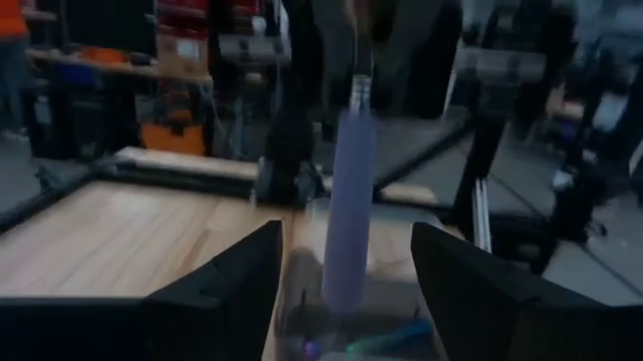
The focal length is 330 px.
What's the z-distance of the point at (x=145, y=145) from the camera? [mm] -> 2489
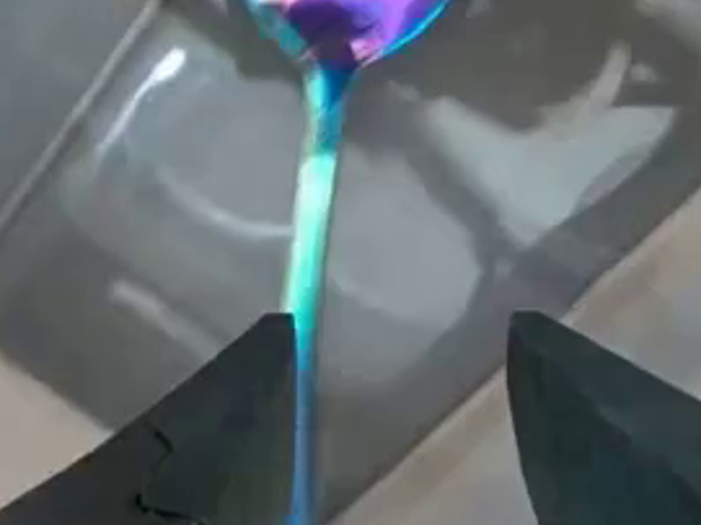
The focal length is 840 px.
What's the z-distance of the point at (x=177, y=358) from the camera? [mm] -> 219
